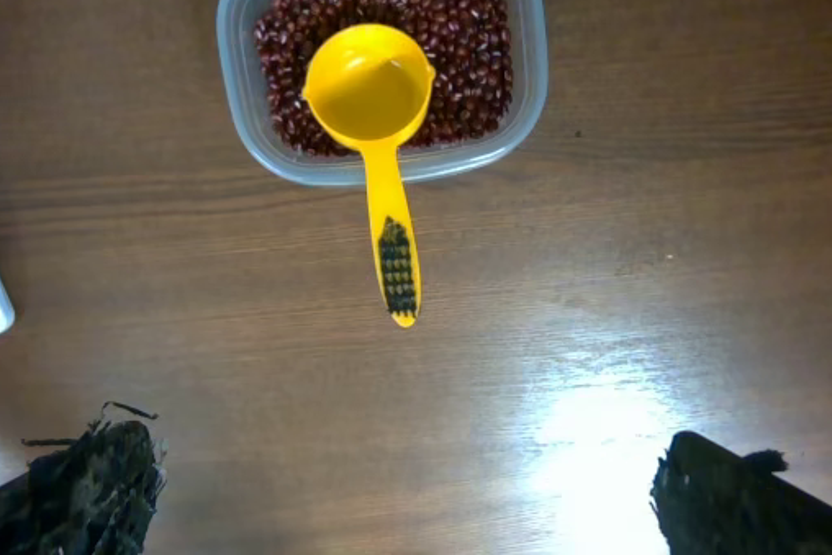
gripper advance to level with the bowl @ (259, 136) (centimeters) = 20.5
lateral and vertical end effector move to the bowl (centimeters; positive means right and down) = -8.1, -1.5
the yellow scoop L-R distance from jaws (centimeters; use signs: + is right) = -2.5
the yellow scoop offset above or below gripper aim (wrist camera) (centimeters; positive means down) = -4.0
